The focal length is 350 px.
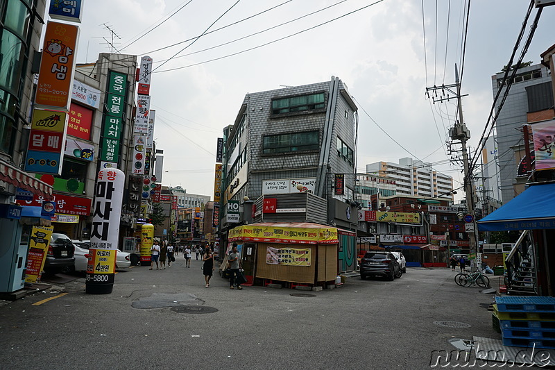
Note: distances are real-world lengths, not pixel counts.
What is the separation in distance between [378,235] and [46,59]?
5420cm

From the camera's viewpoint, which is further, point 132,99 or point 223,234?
point 223,234

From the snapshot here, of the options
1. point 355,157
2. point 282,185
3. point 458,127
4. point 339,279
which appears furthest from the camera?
point 355,157

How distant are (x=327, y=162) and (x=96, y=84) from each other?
1841 cm

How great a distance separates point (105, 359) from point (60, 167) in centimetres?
632

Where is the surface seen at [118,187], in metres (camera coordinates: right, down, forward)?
(-5.29, 0.09, 11.77)

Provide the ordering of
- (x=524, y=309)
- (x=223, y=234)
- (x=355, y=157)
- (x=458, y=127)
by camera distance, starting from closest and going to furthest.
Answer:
1. (x=524, y=309)
2. (x=458, y=127)
3. (x=355, y=157)
4. (x=223, y=234)

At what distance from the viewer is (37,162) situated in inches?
362

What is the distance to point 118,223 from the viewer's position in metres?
11.6

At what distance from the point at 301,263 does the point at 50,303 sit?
939 cm

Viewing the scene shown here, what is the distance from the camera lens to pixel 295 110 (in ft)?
98.0

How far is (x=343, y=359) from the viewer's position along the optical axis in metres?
5.45

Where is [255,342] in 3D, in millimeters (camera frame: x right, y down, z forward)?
(-383, 2763, 6211)

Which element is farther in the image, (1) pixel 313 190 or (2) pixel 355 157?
(2) pixel 355 157

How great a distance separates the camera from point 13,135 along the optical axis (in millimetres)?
9484

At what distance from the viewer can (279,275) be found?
51.4 ft

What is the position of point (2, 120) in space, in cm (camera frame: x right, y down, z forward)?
(-684, -160, 880)

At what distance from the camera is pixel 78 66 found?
30281 mm

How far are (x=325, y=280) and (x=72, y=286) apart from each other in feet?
33.0

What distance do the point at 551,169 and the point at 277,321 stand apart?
813cm

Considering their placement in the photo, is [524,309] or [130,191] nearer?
[524,309]

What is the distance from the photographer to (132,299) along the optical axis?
10.3 metres

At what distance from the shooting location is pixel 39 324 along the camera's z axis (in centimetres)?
684
